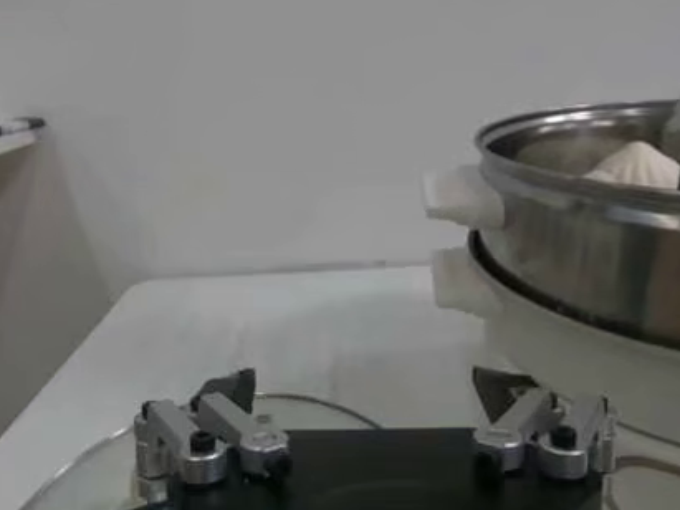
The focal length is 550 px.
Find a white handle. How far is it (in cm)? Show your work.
Pixel: (462, 201)
Endpoints: (424, 197), (500, 197)
Span in pixels = 500 − 424 = 76 px
Real span ≈ 4.7 cm
Depth = focal length × real span / span in pixels = 550 × 4.7 / 76 = 34.0 cm
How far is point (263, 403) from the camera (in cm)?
45.3
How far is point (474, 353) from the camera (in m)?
0.514
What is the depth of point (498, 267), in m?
0.331
